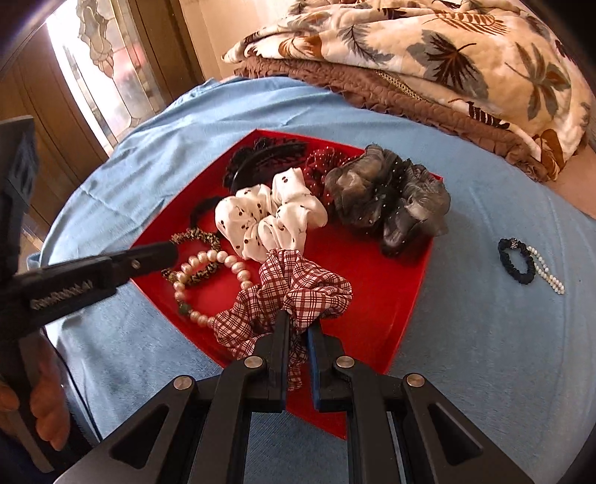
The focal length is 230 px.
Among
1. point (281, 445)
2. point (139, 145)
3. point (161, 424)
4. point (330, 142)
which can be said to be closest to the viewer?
point (161, 424)

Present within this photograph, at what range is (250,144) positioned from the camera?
0.26 meters

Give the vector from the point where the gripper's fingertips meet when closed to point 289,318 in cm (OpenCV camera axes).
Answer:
(-0.3, -0.7, -2.3)

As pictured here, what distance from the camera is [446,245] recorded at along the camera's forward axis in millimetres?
182

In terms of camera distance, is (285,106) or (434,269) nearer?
(434,269)

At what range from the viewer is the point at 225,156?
24.2 centimetres

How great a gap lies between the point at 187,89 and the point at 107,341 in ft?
3.71

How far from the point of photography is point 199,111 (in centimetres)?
43.4

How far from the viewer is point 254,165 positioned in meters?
0.21

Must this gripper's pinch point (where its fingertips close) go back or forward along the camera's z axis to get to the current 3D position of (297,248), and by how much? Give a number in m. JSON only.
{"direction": "forward", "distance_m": 0.036}

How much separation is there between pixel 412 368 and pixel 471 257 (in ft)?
0.40

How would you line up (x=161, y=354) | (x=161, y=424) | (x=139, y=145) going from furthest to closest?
(x=139, y=145)
(x=161, y=354)
(x=161, y=424)

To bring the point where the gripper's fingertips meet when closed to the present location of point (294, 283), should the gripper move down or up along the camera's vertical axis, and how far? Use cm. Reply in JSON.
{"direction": "up", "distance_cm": 2.2}

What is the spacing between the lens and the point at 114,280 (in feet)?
0.26

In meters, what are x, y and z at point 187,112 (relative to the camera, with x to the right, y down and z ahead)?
(-0.266, -0.358, 0.442)

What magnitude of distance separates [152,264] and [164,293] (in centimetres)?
7.2

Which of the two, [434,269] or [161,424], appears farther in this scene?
[434,269]

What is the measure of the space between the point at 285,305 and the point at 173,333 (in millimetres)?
121

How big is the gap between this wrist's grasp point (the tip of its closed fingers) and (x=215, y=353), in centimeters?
6.6

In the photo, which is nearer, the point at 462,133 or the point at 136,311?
the point at 136,311

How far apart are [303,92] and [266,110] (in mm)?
91

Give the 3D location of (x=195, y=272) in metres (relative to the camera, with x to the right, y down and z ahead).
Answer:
(-0.085, 0.014, 0.183)

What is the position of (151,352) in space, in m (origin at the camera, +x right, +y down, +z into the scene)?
(-0.124, 0.083, 0.157)

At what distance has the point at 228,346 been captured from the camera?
0.13 meters

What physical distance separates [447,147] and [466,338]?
29.0 cm

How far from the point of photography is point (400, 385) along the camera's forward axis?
0.06 metres

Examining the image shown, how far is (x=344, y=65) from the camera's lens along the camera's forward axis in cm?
32.3
